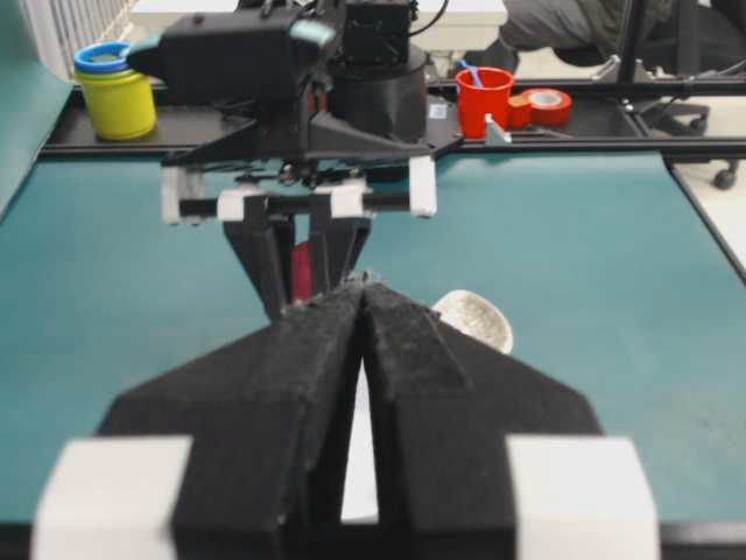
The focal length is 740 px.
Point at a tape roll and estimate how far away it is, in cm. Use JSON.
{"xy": [550, 104], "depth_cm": 82.6}
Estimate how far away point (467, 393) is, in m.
0.066
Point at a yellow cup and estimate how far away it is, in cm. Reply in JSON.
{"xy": [120, 104], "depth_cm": 77.5}
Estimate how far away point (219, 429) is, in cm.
6.1
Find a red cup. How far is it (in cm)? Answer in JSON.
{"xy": [478, 102], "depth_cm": 78.6}
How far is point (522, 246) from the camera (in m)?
0.625
